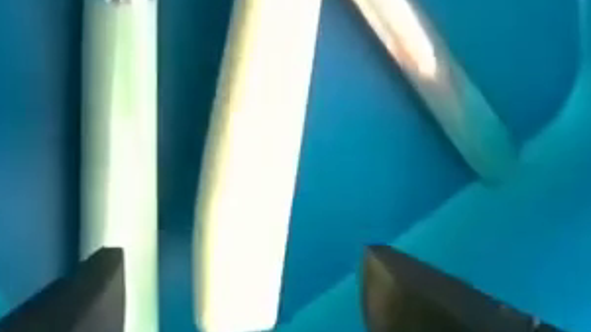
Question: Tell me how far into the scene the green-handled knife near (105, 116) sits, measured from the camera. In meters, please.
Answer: Roughly 0.117 m.

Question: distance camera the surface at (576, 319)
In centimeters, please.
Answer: Roughly 17.4 cm.

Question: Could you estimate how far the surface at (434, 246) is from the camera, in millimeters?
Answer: Roughly 196 mm.

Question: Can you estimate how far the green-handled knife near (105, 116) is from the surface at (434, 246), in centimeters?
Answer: Roughly 11.4 cm.

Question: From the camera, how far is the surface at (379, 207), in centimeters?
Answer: Roughly 18.7 cm.

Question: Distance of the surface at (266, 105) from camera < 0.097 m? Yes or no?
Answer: No.

